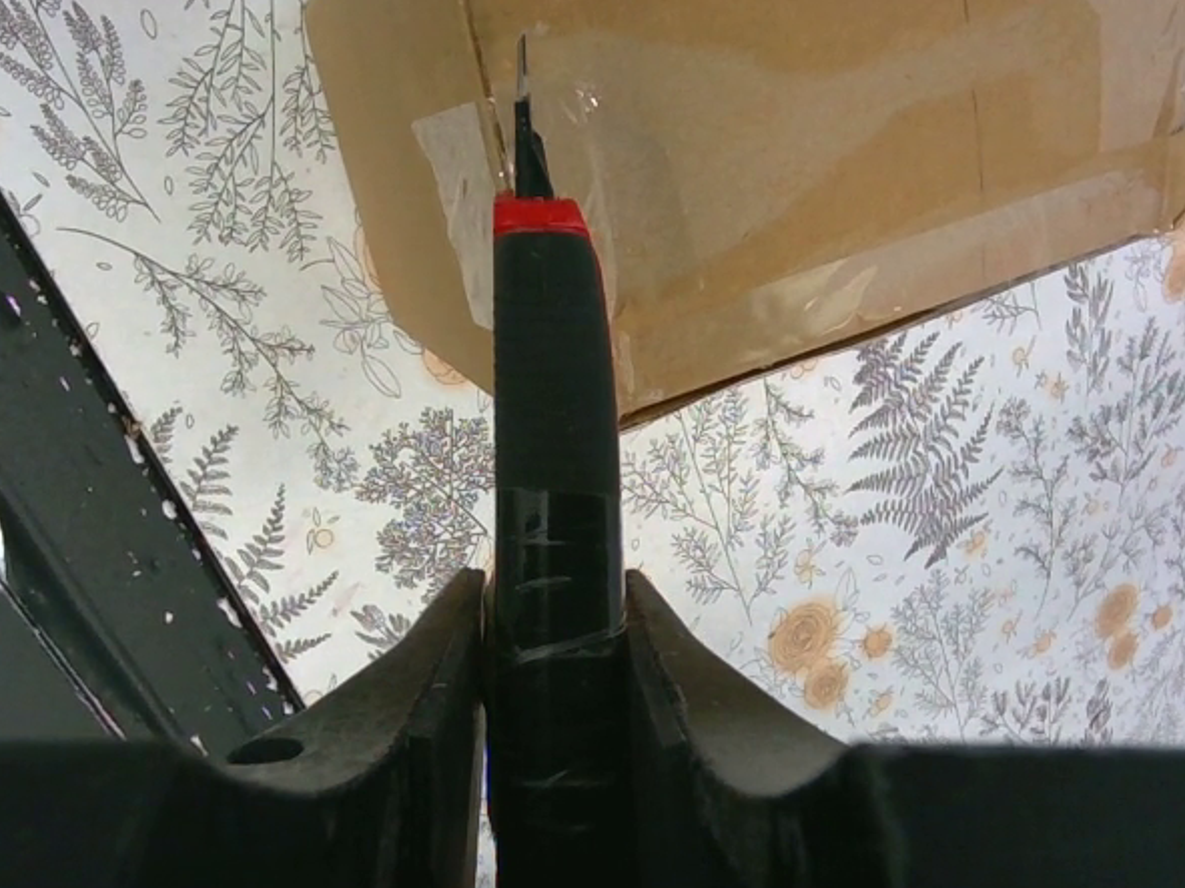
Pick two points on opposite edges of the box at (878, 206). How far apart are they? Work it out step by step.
Real span ≈ 25.1 cm
Opposite edges: (357, 206), (1183, 206)
Apparent span = 1183 - 357 = 826 px
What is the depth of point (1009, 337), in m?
0.45
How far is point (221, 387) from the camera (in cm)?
30.9
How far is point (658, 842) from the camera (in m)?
0.08
